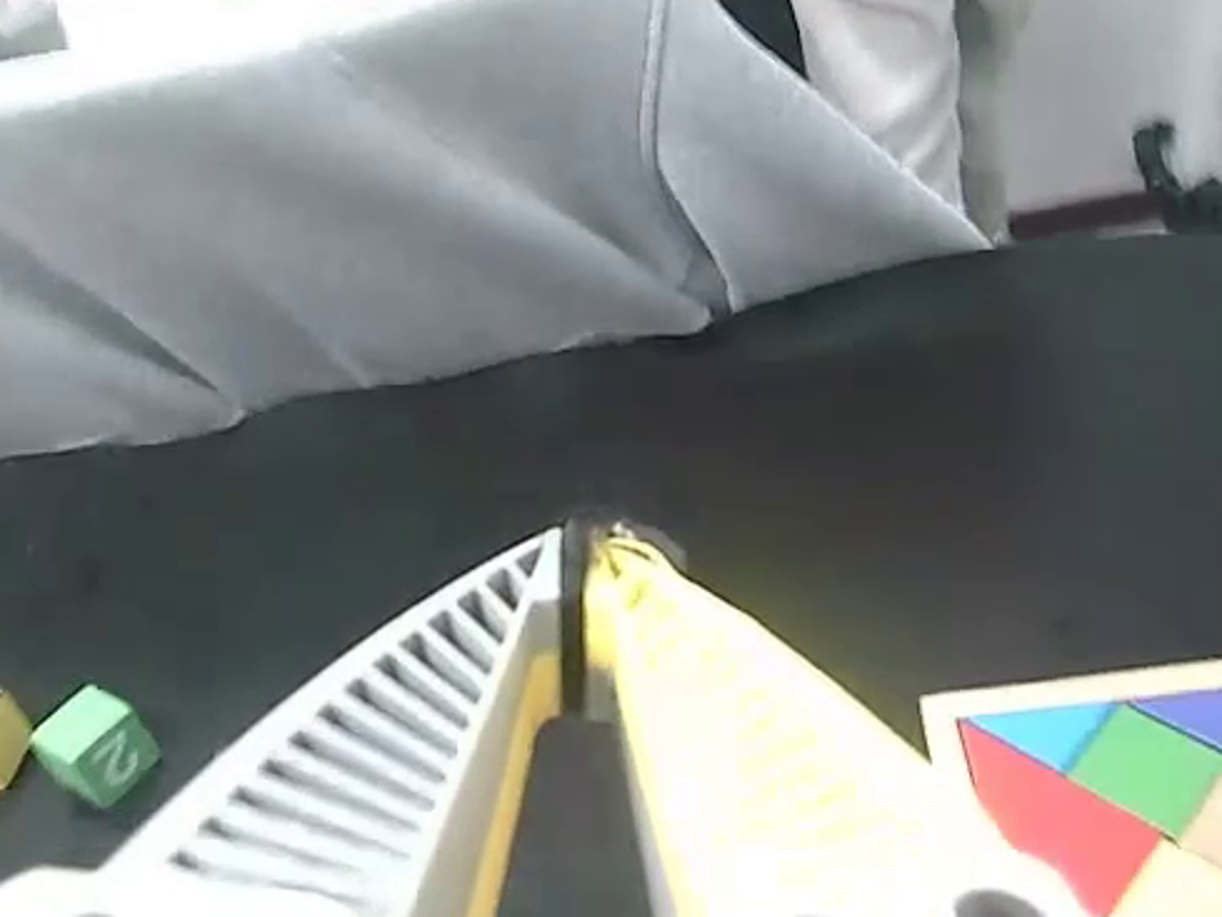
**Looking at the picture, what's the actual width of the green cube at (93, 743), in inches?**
Just about 1.7 inches.

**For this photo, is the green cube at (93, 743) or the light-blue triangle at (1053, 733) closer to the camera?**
The light-blue triangle is in front.

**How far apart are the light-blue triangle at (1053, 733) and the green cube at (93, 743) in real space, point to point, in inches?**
Around 14.1 inches.

